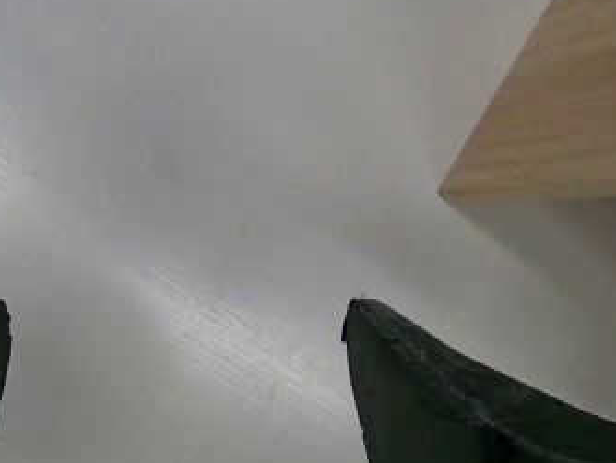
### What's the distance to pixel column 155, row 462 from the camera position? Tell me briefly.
It's about 41.8 centimetres away.

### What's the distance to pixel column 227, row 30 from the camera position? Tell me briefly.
It's about 44.2 centimetres away.

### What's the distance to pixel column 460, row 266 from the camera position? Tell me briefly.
It's about 52.4 centimetres away.

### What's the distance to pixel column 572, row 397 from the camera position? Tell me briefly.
It's about 57.2 centimetres away.

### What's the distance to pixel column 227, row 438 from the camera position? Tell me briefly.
It's about 44.0 centimetres away.

